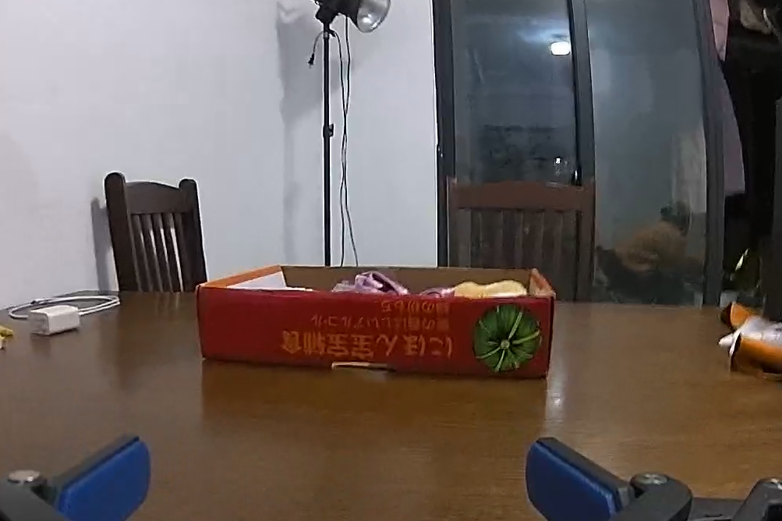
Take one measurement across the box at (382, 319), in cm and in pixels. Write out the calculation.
Actual span: about 31.6 cm
Opposite edges: (198, 314), (551, 324)
Apparent span = sqrt((551 - 198)^2 + (324 - 314)^2) = 353 px
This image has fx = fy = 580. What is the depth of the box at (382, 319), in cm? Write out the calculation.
Distance = focal length * actual span / apparent span = 580 * 31.6 / 353 = 51.9 cm
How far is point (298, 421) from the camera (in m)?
0.393
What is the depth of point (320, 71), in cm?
215.0
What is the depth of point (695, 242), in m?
2.052
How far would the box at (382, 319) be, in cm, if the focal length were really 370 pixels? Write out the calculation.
Distance = focal length * actual span / apparent span = 370 * 31.6 / 353 = 33.1 cm
